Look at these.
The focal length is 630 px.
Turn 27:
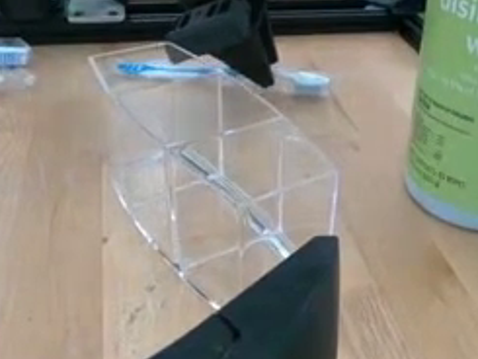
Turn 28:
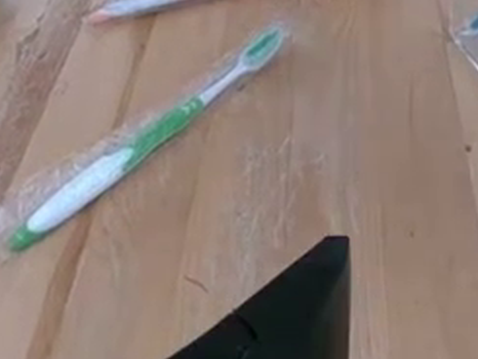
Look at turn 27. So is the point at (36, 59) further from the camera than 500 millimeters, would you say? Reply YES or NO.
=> YES
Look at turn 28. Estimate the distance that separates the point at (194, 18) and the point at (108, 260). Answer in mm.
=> about 186 millimeters
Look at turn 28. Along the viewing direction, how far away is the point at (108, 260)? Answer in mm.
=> about 307 millimeters
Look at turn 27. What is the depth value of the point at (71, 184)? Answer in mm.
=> about 427 millimeters
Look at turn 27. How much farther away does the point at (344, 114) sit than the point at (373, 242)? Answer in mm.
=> about 138 millimeters
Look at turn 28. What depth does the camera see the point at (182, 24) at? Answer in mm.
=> about 421 millimeters
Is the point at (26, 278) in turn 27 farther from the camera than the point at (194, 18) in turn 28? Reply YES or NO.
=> NO
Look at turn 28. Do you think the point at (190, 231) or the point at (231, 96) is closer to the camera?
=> the point at (190, 231)
